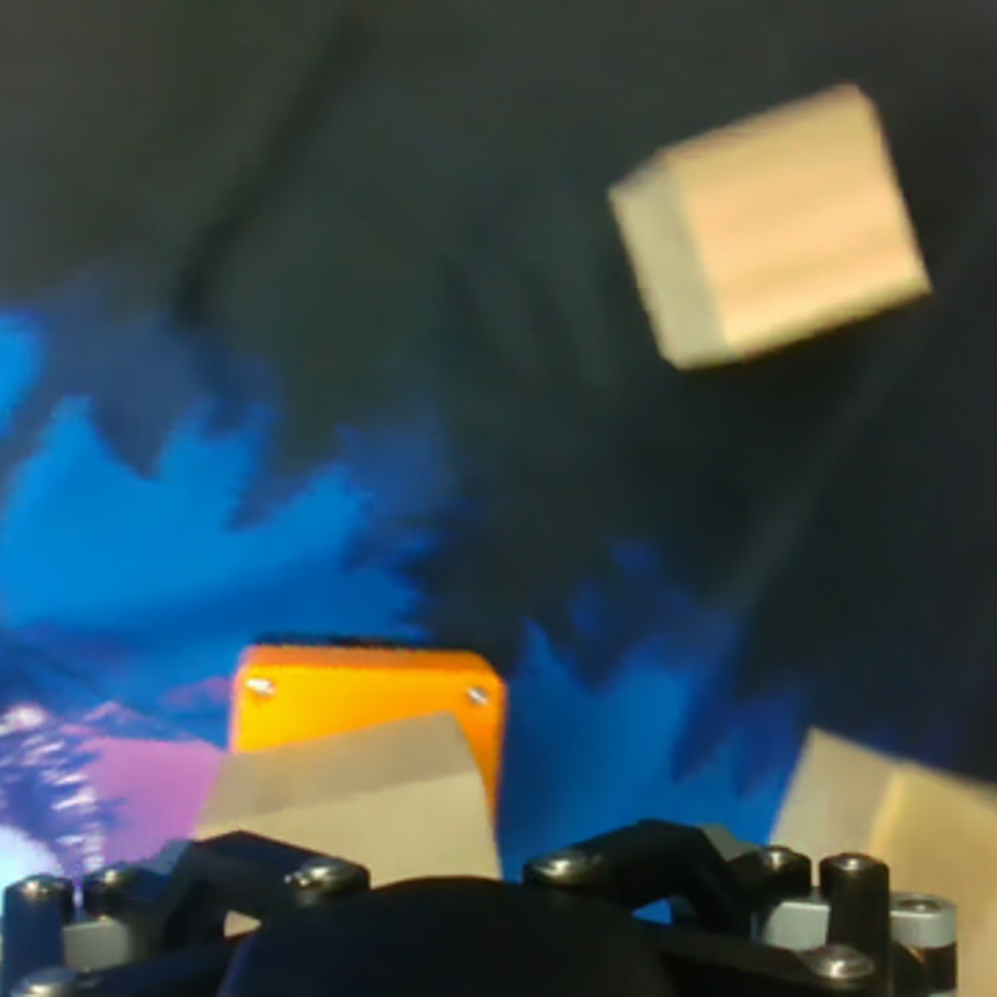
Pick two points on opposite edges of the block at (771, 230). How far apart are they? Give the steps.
Actual span ≈ 8.2 cm
Edges: (637, 277), (899, 186)
Apparent span = √((899 - 637)² + (277 - 186)²) = 277 px
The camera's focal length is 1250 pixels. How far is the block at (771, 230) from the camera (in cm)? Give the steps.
Distance from the camera = focal length × actual span / apparent span = 1250 × 8.2 / 277 = 37.0 cm
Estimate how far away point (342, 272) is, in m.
0.40
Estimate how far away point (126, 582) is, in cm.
39.1
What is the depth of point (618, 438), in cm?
41.2
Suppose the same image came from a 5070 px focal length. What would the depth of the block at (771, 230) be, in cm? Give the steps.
Distance from the camera = focal length × actual span / apparent span = 5070 × 8.2 / 277 = 150.1 cm
